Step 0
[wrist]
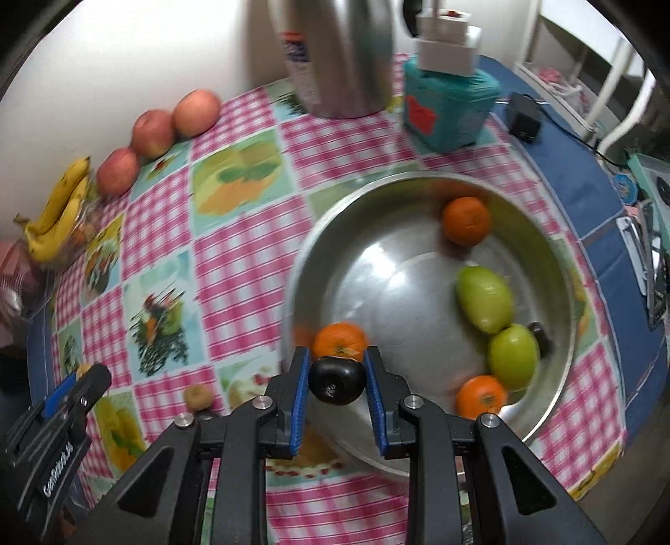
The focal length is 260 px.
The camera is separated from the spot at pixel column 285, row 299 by 17.2 cm.
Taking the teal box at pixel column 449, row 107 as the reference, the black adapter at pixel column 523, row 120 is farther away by 2.8 cm.
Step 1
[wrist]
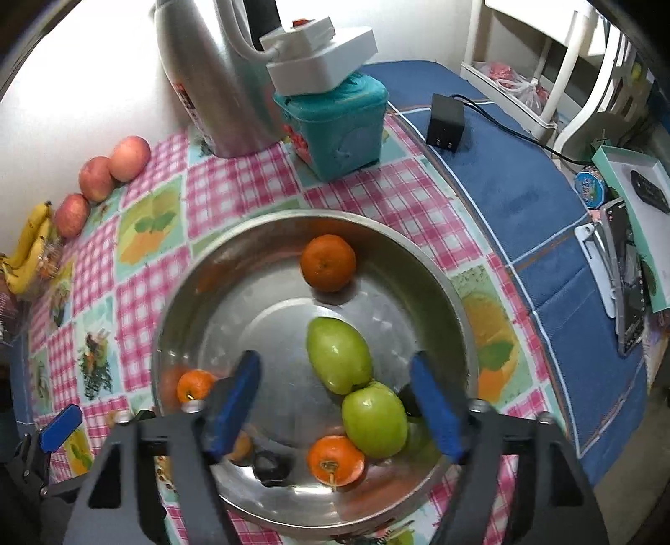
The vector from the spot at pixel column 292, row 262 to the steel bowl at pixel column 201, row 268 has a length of 7.4 cm.
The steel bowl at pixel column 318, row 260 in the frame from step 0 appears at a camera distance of 18.5 cm.
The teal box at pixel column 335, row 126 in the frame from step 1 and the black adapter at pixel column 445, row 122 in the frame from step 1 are 12.5 cm apart.
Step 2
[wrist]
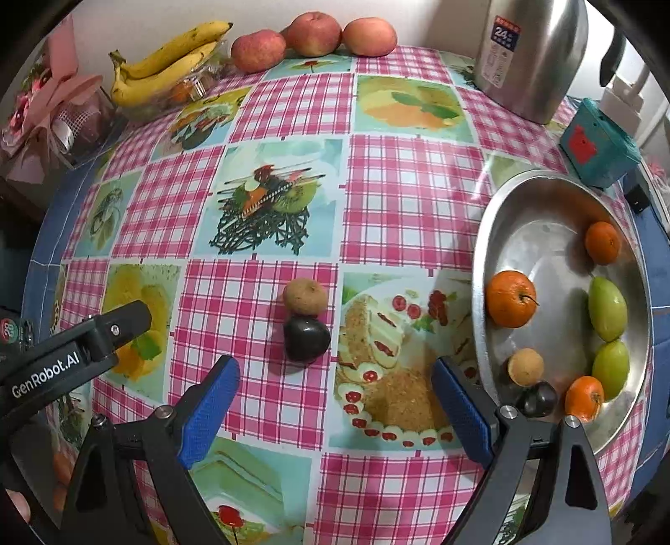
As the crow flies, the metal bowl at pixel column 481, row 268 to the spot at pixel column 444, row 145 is 13.1 cm.
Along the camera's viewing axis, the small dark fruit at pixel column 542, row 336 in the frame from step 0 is 15.0 cm out.
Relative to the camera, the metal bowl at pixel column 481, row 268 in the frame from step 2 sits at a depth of 12.7 cm.
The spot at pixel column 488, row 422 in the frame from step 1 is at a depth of 5.9 cm.
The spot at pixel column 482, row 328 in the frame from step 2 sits 11.9 cm from the camera.
